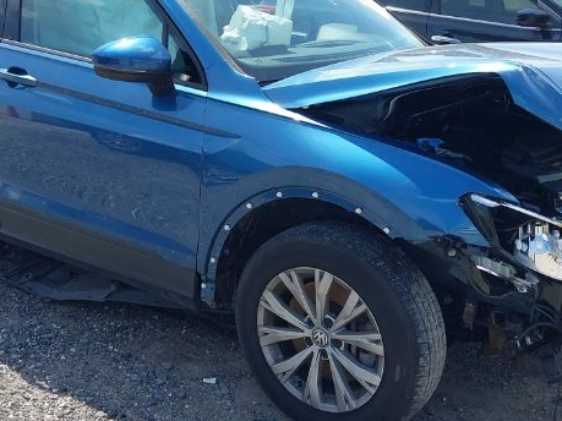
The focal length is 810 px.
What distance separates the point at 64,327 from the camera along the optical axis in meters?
4.04

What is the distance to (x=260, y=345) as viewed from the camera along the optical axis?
3309mm

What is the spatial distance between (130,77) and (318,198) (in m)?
0.91

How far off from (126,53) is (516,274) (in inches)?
66.2

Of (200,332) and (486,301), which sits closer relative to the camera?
(486,301)

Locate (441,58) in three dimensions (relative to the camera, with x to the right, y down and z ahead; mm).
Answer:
(637, -609, 3268)

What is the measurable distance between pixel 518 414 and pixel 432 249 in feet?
3.64

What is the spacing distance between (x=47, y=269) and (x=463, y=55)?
100 inches

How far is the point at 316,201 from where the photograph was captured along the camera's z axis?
315 centimetres

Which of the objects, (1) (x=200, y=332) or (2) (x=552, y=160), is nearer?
(2) (x=552, y=160)

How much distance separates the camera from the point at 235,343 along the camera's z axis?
157 inches

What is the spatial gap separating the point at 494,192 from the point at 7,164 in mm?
2291

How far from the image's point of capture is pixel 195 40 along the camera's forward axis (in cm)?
338

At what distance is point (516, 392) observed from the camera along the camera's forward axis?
371 cm

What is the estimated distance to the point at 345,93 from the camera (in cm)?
310

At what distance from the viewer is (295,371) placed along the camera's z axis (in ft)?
10.8

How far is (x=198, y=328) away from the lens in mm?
4098

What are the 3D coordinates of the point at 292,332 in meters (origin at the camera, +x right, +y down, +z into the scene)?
(0.04, 0.48, 3.22)

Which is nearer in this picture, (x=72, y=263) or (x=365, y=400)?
(x=365, y=400)

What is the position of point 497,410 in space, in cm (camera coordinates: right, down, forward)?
(91, 85, 355)

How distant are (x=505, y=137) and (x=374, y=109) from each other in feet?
2.25
